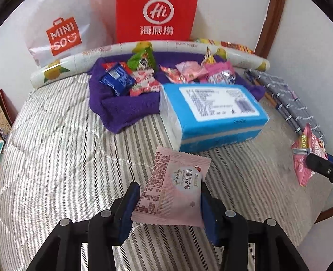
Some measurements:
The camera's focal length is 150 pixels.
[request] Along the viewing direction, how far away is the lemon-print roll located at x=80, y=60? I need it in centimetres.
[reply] 28.7 centimetres
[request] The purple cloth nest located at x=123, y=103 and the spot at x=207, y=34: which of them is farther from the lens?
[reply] the spot at x=207, y=34
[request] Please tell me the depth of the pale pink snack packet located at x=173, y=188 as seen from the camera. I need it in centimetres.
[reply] 10.0 centimetres
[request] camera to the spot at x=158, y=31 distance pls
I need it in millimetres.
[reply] 346 millimetres
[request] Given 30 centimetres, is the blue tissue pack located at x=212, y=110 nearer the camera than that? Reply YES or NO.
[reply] YES
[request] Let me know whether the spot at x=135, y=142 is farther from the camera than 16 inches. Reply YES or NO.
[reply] NO
